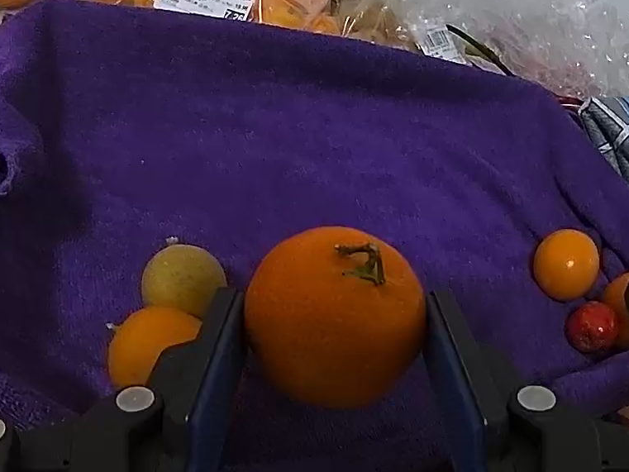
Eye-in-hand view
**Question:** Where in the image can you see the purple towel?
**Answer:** (259, 145)

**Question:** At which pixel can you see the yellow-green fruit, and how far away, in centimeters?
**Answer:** (181, 279), 13.6 centimetres

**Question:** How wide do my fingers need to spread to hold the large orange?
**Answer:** 4.0 centimetres.

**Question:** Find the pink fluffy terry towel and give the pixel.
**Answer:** The camera can't see the pink fluffy terry towel from here.

